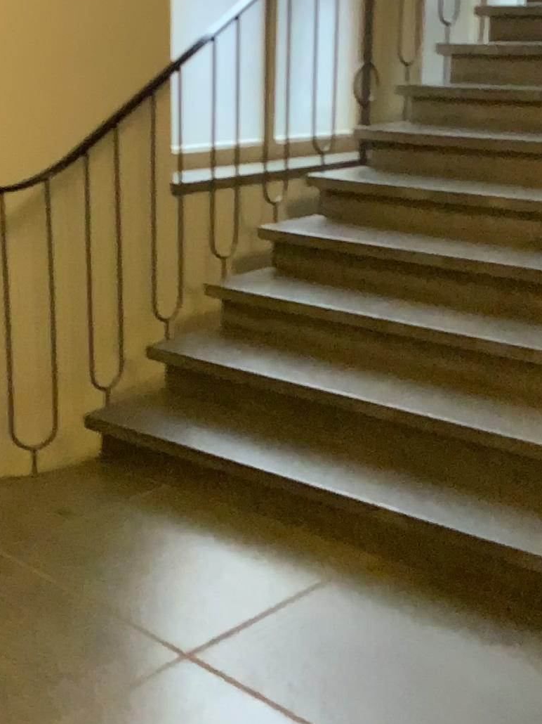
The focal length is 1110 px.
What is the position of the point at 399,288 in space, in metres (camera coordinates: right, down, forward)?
(0.44, -0.26, 3.84)

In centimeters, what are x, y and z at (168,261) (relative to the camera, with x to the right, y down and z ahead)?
(-38, -36, 402)

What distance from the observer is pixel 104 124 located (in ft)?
11.9

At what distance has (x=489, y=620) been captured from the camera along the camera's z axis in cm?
272

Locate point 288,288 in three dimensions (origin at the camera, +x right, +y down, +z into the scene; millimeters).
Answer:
(64, -261, 3923)

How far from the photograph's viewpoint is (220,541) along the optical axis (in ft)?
10.1

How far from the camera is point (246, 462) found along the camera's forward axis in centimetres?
321

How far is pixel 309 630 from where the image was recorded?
264 centimetres

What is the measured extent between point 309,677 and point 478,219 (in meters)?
2.07

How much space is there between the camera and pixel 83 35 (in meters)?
3.65

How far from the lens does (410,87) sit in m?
4.72

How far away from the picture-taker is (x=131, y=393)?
3721 mm

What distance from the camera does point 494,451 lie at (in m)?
3.16
